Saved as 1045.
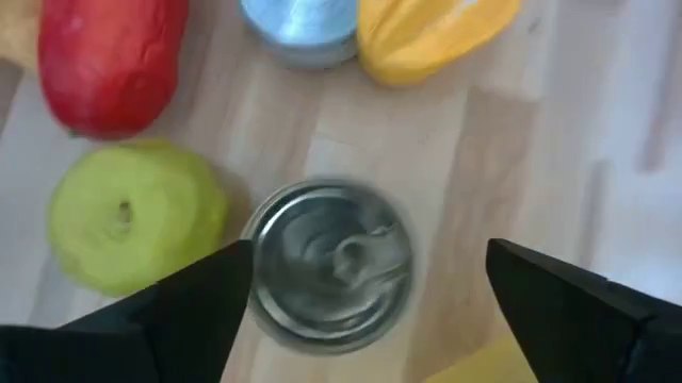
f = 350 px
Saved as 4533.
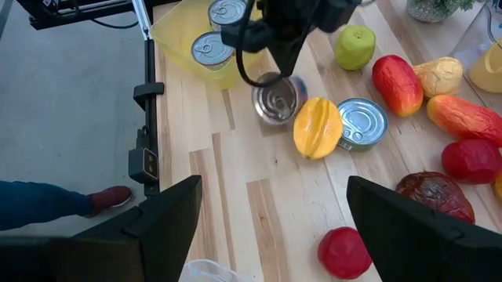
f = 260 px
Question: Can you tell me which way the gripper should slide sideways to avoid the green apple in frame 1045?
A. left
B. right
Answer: B

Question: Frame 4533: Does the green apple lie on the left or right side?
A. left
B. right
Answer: B

